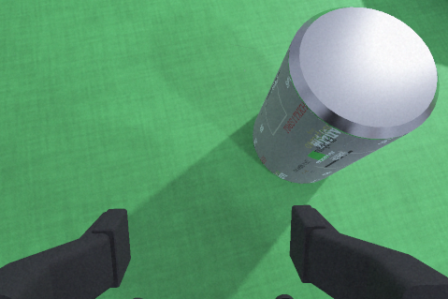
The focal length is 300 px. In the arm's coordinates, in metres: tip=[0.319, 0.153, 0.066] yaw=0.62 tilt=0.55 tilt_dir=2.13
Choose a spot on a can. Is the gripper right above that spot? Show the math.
Can: pixel (343, 94)
Spot straight below the gripper: (204, 238)
Offset right in the image ≈ 0.061 m
Offset up in the image ≈ 0.058 m
Image right, in the arm's axes = (cos(yaw), sin(yaw)) = (cos(0.62), sin(0.62)) = (0.814, 0.581)
Image up, in the arm's axes = (-sin(yaw), cos(yaw)) = (-0.581, 0.814)
Move = offset right * image right + offset up * image up = 0.061 * (0.814, 0.581) + 0.058 * (-0.581, 0.814) = (0.016, 0.083) m
Target = tip + move = (0.319, 0.153) + (0.016, 0.083) = (0.335, 0.236) m
Length of the move = sqrt(0.016^2 + 0.083^2) = 0.085 m
Lined up (within 0.02 m)? 0.085 >= 0.02, so no
